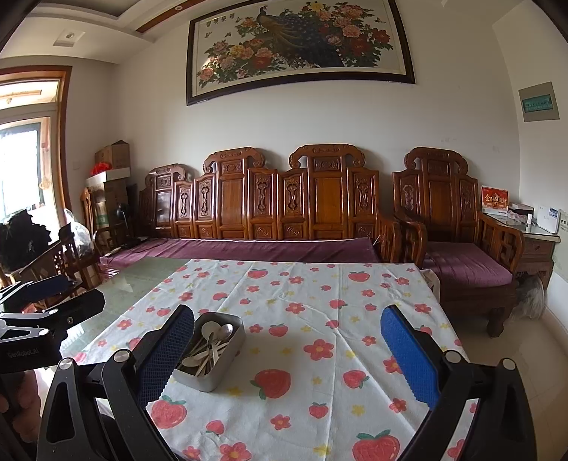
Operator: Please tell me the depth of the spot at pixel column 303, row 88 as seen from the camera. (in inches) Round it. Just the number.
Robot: 57
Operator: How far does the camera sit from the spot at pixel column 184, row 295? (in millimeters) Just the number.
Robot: 740
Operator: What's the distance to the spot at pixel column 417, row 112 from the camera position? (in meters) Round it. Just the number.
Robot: 1.29
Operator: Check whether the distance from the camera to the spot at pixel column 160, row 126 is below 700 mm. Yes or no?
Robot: no
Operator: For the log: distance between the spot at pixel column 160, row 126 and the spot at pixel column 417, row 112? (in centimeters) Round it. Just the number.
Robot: 215
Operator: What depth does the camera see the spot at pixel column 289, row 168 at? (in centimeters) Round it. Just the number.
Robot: 162
